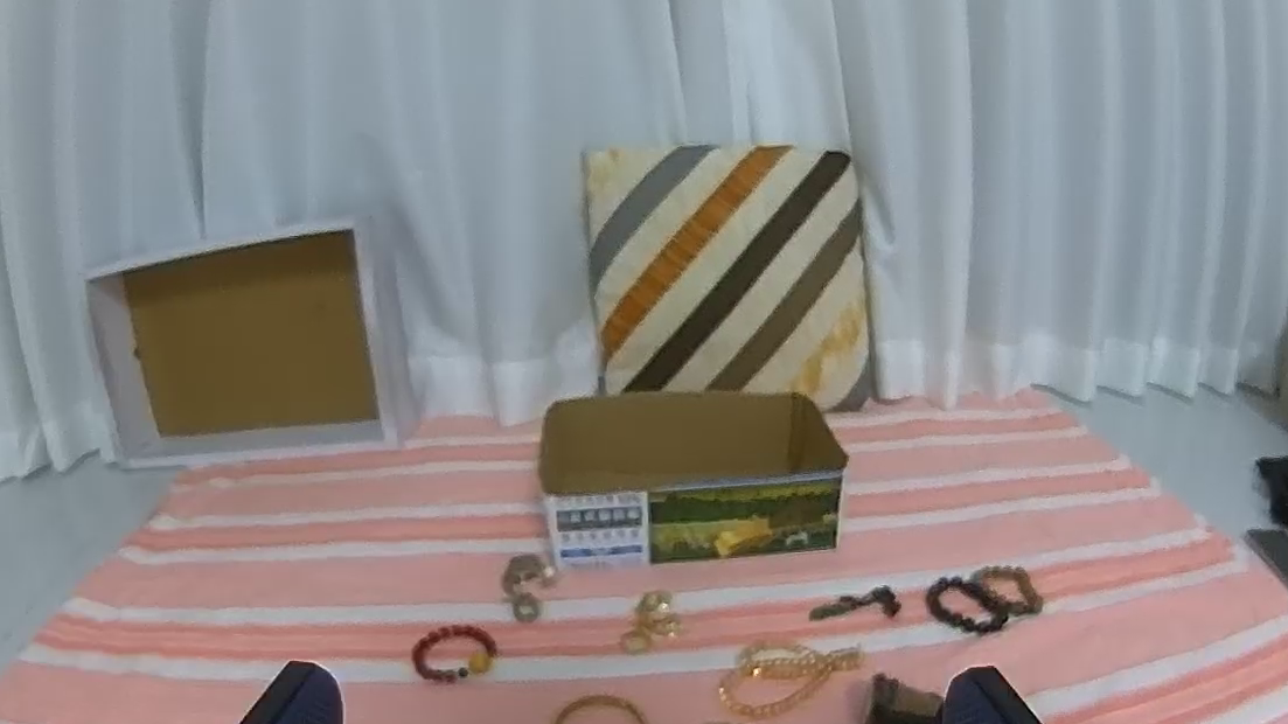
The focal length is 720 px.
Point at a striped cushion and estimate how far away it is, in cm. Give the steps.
Location: (725, 252)
Opposite edges: (592, 285), (863, 272)
Apparent span = sqrt((863 - 592)^2 + (285 - 272)^2) = 271 px
Physical span: about 38.1 cm
Depth = focal length * physical span / apparent span = 720 * 38.1 / 271 = 101.2 cm
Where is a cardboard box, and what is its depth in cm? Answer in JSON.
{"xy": [621, 500], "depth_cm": 63.7}
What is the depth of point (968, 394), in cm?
106.0
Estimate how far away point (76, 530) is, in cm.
74.1
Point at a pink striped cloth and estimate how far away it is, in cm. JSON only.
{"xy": [1167, 659], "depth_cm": 48.0}
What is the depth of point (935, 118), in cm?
85.9
